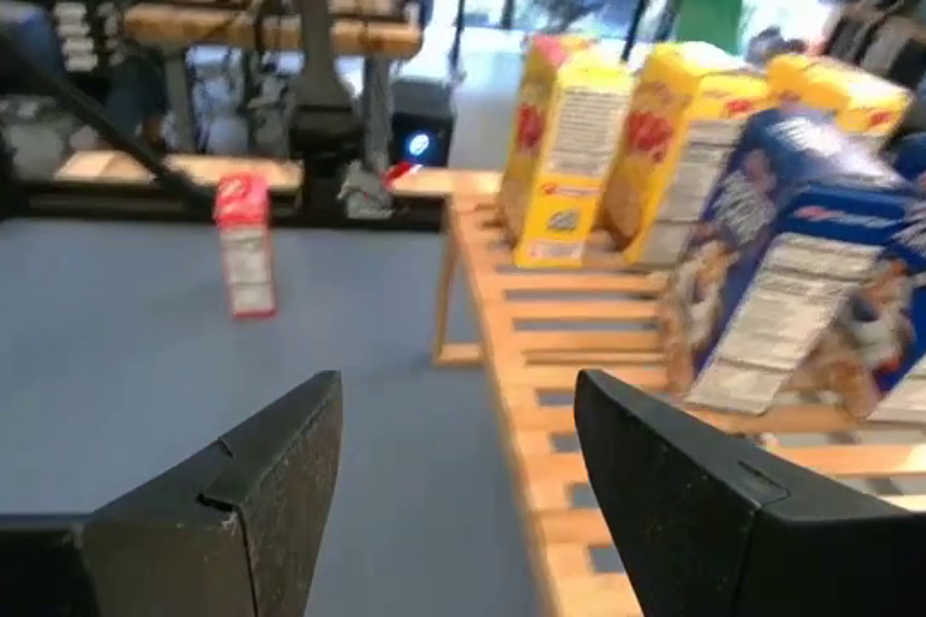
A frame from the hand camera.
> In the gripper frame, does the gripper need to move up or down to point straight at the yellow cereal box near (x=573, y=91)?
It's up in the gripper's frame.
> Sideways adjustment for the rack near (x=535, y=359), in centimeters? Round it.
5 cm to the right, more or less.
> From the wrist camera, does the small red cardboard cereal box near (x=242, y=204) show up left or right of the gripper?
Left, no doubt.
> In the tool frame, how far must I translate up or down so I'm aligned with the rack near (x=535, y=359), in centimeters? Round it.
Move the gripper 8 cm down.
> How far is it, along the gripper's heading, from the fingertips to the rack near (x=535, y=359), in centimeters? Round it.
Around 18 cm forward.
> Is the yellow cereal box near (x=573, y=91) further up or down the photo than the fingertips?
The yellow cereal box near (x=573, y=91) is further up in the photo.
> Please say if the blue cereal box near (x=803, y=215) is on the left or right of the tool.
I'd say right.
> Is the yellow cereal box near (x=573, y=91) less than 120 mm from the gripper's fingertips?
No.
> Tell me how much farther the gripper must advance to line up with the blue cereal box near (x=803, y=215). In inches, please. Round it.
Around 4 in forward.
